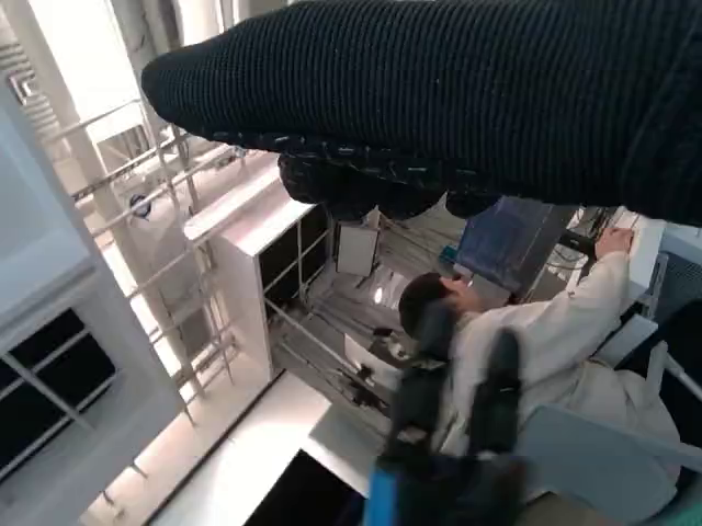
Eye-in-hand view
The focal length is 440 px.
Distance between point (352, 138) and point (511, 25) please
Measure in inches. A rough figure will do. Reply in plain English. Going straight from point (352, 138) to point (511, 25) covers 1 inch.
How far back from the lens is point (307, 46)? Measure in inches. A rough figure will do. Reply in plain English. Point (307, 46) has a depth from the camera of 3 inches.
What depth would a depth sensor at the camera report for point (567, 375)? Measure in inches. A rough figure will do. Reply in plain English. The camera sees point (567, 375) at a depth of 38 inches.
Work out how far point (333, 39) is from the camera's viewpoint. Measure in inches. A rough figure will do. Reply in plain English. Point (333, 39) sits 3 inches from the camera.
Point (352, 138) is how far from the camera? Measure in inches. A rough figure will do. Reply in plain English. In camera coordinates, point (352, 138) has a depth of 3 inches.
Say the depth of point (511, 25). Measure in inches. A rough figure will do. Reply in plain English. Seen from the camera, point (511, 25) lies at a depth of 2 inches.
